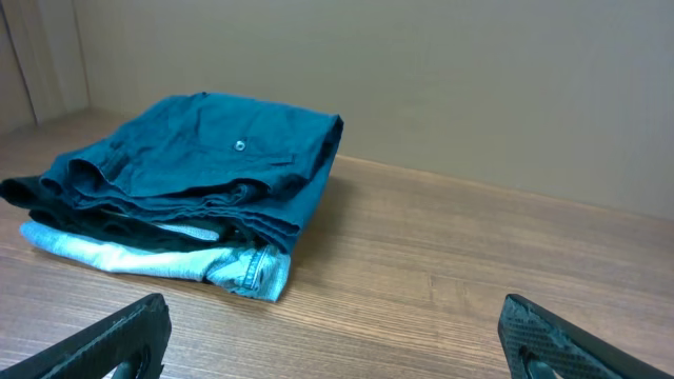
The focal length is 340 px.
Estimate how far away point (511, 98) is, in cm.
54.4
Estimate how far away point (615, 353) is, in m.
0.063
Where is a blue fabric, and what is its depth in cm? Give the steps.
Position in the image: (246, 268)
Opposite edges: (21, 228), (286, 276)
Size in pixels = √((286 − 21)² + (276 − 228)²) = 269 px
Physical size ≈ 24.8 cm
Distance from the camera = focal length × physical size / size in pixels = 340 × 24.8 / 269 = 31.3 cm
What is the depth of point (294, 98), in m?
0.601
